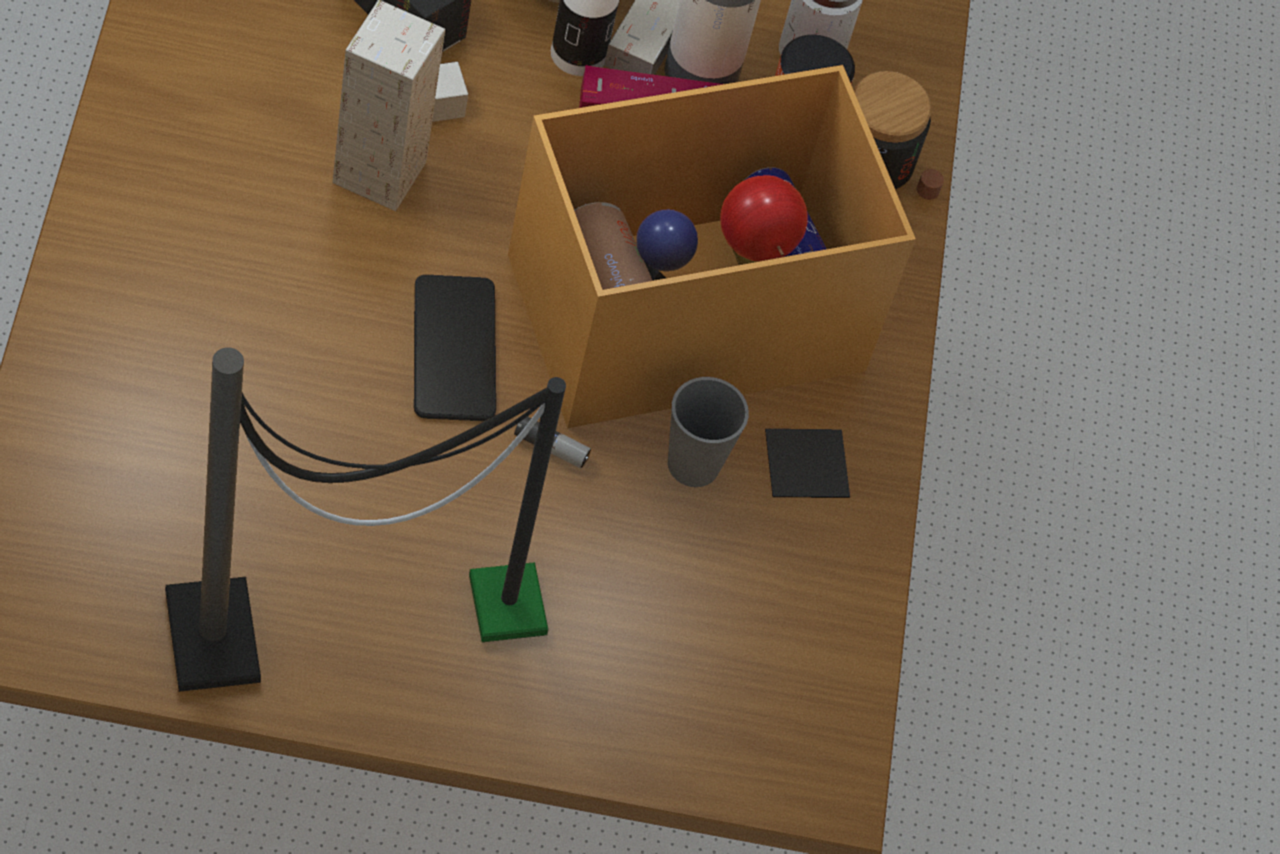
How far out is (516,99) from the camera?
309.7cm

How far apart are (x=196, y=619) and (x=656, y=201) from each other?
61.3 cm

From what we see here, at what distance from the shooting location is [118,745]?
343.8cm

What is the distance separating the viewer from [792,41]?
3045 mm

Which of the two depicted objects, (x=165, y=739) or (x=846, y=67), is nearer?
(x=846, y=67)

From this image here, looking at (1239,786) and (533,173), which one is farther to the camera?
(1239,786)

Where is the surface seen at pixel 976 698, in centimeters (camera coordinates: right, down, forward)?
(39.0, 31.5, 362.2)

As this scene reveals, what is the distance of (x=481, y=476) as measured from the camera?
2584mm

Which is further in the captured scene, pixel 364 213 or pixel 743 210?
pixel 364 213

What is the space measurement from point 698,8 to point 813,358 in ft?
1.200

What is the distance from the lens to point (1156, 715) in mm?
3644

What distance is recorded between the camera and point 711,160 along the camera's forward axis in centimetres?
295.4

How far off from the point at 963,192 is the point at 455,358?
1.261 m

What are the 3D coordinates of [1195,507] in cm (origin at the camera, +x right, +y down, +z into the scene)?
(67.6, 9.8, 380.5)

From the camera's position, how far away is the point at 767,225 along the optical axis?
2.810 m

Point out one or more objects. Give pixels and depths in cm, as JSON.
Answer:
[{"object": "battery", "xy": [561, 445], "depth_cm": 287.0}, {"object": "phone", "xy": [454, 348], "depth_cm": 292.3}]

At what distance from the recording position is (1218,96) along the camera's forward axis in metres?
4.154

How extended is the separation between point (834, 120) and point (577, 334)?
0.335 m
